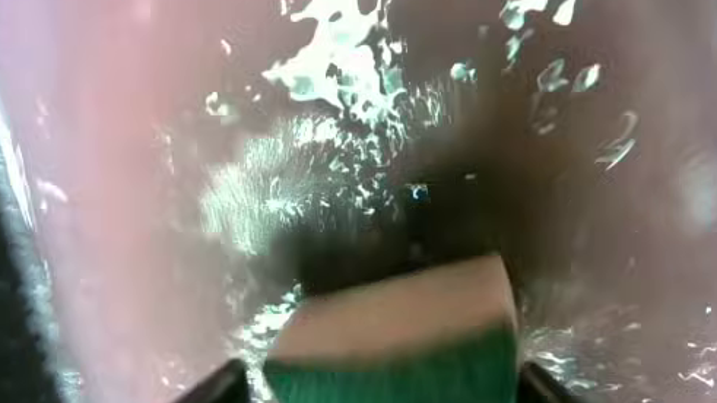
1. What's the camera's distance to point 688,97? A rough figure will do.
About 3 inches from the camera.
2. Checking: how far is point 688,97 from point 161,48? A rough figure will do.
Estimated: 4 inches.
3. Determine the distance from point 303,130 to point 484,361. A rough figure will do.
That's roughly 2 inches.
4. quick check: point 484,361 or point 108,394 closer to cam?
point 484,361
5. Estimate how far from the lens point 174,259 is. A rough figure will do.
The camera is 5 inches from point 174,259.
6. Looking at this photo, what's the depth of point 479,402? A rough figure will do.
3 inches.
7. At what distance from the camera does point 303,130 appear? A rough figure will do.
Roughly 4 inches.
